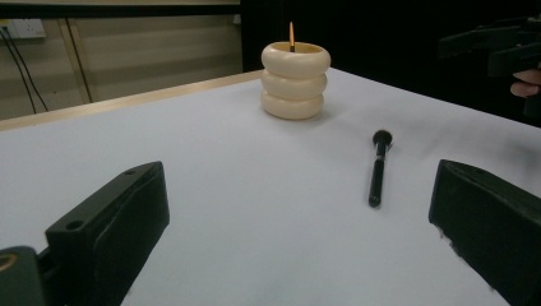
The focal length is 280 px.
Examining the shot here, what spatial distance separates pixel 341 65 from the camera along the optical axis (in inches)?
43.68

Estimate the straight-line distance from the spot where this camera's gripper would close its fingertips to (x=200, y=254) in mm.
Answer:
136

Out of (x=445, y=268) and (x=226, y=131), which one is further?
(x=226, y=131)

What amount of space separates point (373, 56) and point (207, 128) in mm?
812

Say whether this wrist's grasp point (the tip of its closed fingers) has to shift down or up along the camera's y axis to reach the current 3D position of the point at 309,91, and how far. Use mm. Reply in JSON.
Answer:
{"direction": "up", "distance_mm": 98}

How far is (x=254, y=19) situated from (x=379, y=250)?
1.415 meters

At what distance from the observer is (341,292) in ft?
0.633

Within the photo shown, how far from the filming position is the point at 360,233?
23.9 cm

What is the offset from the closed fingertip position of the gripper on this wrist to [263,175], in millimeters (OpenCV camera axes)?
(-17, 16, 188)

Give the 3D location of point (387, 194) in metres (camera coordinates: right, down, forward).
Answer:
(0.121, 0.043, 0.287)

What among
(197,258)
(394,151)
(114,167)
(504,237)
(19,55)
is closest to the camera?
(504,237)

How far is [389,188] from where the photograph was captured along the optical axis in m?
0.297

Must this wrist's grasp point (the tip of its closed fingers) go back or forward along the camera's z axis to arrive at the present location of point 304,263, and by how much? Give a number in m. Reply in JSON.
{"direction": "forward", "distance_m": 0.098}

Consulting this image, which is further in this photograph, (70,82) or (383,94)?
(70,82)

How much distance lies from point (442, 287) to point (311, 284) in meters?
0.096

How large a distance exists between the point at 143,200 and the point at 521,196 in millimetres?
99

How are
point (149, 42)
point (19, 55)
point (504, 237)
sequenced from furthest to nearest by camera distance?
point (149, 42), point (19, 55), point (504, 237)

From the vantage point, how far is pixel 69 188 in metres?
0.265

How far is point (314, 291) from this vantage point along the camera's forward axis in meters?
0.193

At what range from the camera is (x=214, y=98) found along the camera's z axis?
1.571ft

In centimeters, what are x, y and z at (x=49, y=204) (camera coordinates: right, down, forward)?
(-19.7, 4.6, 24.4)

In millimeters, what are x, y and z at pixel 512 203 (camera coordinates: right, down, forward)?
(59, 12, 67)

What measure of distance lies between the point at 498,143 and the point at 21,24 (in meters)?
1.545

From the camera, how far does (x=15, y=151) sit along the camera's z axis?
31.0cm

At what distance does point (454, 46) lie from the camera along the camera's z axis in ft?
1.128

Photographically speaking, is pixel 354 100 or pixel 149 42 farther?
pixel 149 42

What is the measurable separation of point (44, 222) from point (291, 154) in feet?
0.814
